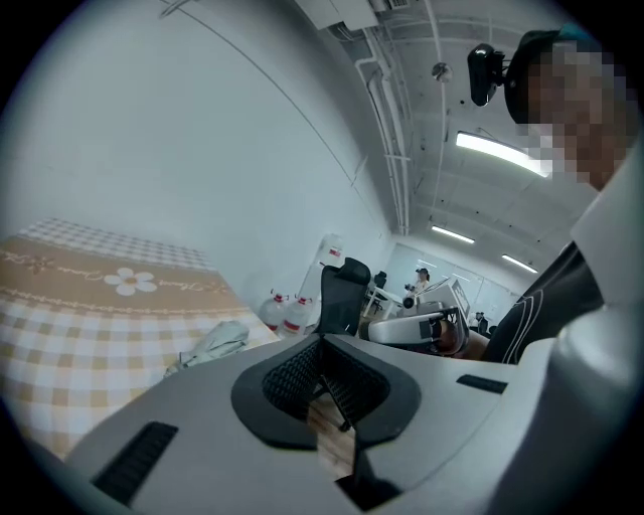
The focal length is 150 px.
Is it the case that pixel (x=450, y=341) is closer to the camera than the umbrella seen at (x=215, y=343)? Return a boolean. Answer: true
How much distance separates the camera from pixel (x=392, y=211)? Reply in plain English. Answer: About 4040 mm from the camera.
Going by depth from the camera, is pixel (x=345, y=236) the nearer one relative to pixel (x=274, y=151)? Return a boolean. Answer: false
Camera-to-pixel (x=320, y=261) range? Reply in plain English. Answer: Its depth is about 1945 mm.
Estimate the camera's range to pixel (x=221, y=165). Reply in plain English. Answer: 819 mm, roughly.
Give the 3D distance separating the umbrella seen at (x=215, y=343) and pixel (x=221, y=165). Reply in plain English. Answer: 1091 mm or so.
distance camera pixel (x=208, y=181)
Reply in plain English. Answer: It's roughly 794 mm from the lens.
